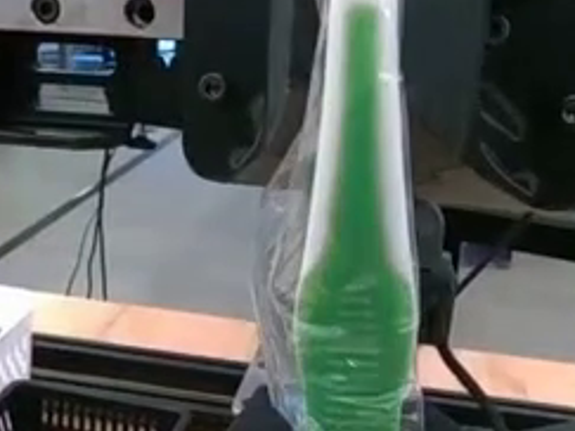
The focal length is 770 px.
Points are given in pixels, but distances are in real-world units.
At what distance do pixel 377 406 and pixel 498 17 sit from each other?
0.254ft

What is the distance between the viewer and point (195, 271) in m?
2.831

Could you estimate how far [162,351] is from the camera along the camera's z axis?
0.554 m

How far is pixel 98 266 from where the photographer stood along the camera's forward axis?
2.836 m

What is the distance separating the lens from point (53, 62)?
6.75 inches

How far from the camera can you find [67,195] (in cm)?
364.7

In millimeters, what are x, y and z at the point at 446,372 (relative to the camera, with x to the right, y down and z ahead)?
(120, 120, 577)

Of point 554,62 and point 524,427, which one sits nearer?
point 554,62

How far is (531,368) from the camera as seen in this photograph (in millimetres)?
600

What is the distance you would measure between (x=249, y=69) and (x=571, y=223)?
2.336ft

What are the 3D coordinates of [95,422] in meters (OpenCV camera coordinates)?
(-0.114, 0.123, 0.442)

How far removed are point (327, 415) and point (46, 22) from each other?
0.368 ft

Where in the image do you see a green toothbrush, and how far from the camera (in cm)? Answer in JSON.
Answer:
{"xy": [346, 299], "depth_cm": 8.0}

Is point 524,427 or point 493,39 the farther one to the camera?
point 524,427

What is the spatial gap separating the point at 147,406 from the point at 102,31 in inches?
12.41

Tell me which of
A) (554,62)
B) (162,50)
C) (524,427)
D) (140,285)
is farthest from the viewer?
(140,285)

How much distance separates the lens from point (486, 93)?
0.134 m

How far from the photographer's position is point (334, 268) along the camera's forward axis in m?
0.080
